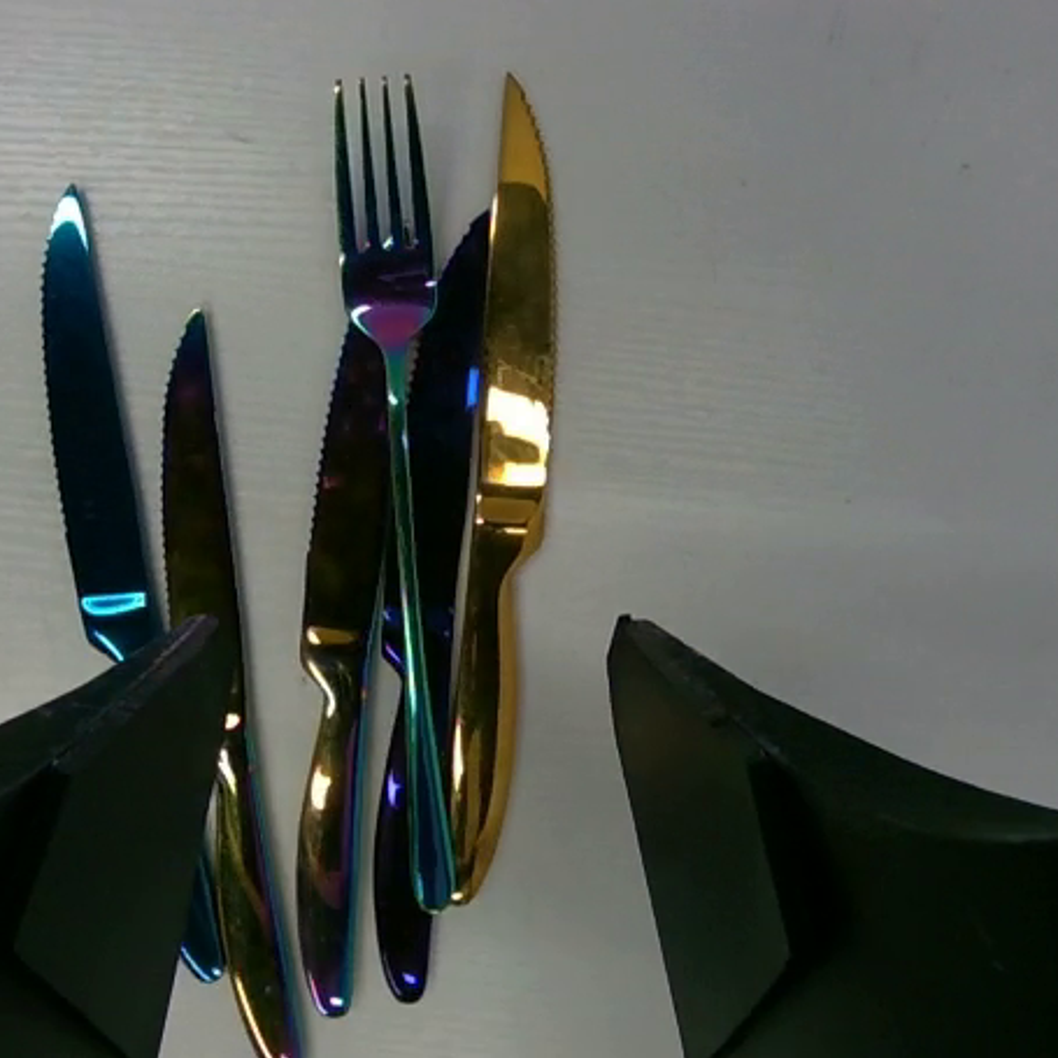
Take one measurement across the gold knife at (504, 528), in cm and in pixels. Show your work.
Real span ~ 20.3 cm
Edge pixels: (477, 890), (536, 123)
Span in the image = sqrt((536 - 477)**2 + (890 - 123)**2) = 769 px
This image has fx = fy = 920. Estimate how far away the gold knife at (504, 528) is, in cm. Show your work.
Depth = focal length * real span / span in the image = 920 * 20.3 / 769 = 24.3 cm
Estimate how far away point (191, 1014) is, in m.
0.261
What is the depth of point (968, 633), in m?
0.244
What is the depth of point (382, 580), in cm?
23.9
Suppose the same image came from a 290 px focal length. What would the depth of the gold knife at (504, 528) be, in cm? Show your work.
Depth = focal length * real span / span in the image = 290 * 20.3 / 769 = 7.7 cm
